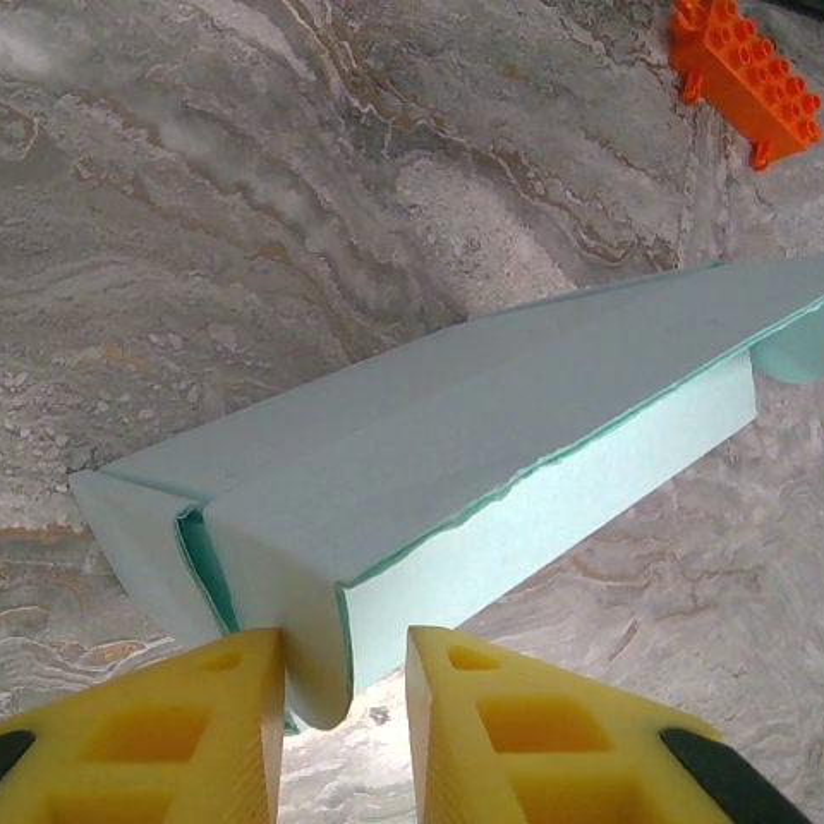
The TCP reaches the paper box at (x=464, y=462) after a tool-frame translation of 1.8 centimetres right, 2.2 centimetres up and 1.8 centimetres forward.
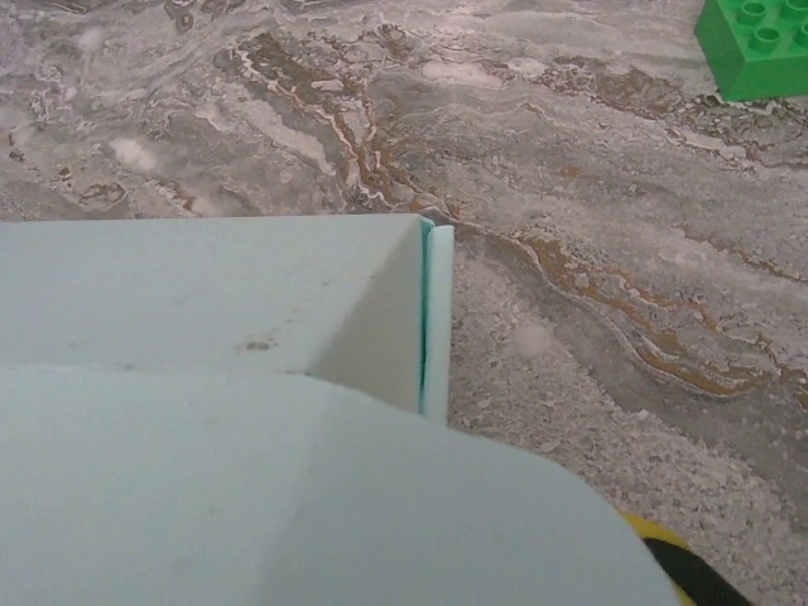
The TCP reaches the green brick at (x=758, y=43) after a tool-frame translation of 13.1 centimetres right, 8.2 centimetres up and 13.7 centimetres forward.
